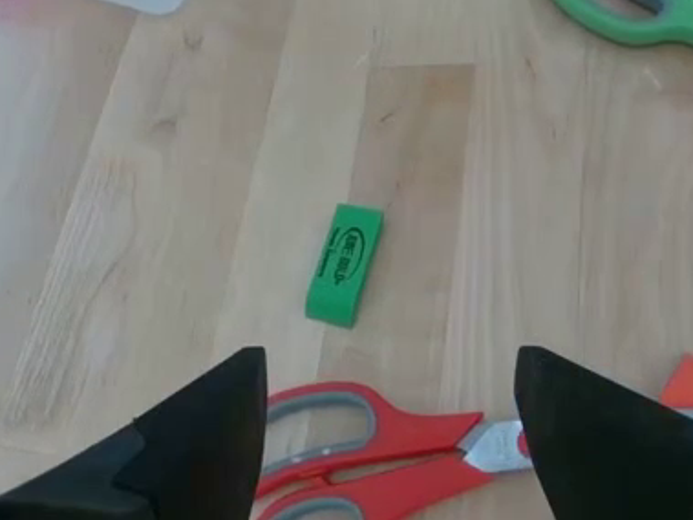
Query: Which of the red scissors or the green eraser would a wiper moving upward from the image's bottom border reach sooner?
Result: The red scissors.
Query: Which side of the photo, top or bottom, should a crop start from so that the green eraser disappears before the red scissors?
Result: Top.
